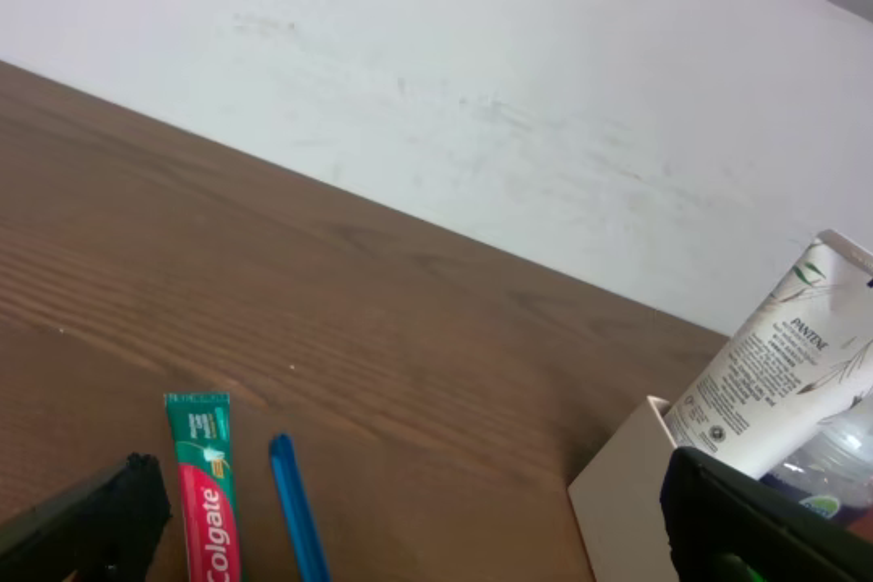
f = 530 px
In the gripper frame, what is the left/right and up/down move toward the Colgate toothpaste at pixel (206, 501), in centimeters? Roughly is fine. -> Left by 9 cm / down by 11 cm.
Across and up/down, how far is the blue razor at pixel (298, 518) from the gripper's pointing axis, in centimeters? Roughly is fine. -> Left by 5 cm / down by 14 cm.
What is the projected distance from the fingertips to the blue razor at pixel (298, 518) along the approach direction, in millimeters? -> 110 mm.
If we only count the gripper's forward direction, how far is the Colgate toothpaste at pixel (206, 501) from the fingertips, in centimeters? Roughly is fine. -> 10 cm.
